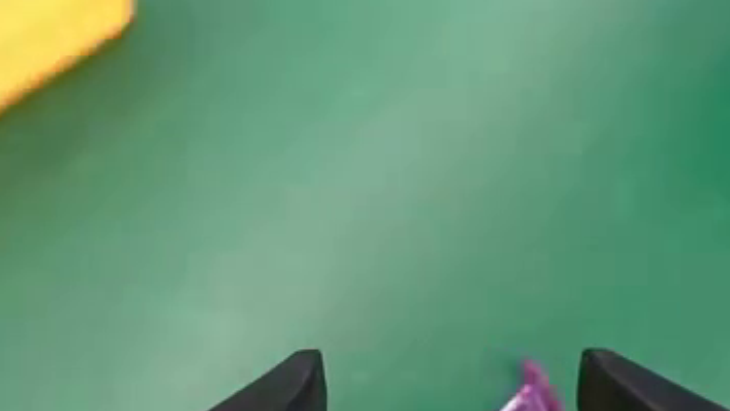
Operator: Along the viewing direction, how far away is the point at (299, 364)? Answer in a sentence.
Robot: The point at (299, 364) lies at roughly 9.8 centimeters from the camera.
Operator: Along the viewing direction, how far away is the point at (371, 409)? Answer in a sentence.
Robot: The point at (371, 409) lies at roughly 16.7 centimeters from the camera.
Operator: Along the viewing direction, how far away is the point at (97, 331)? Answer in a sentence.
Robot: The point at (97, 331) lies at roughly 16.7 centimeters from the camera.
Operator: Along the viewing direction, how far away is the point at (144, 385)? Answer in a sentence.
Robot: The point at (144, 385) lies at roughly 16.3 centimeters from the camera.
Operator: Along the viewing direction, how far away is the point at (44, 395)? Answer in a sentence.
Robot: The point at (44, 395) lies at roughly 16.0 centimeters from the camera.
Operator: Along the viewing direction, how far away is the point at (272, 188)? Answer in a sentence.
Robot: The point at (272, 188) lies at roughly 18.6 centimeters from the camera.
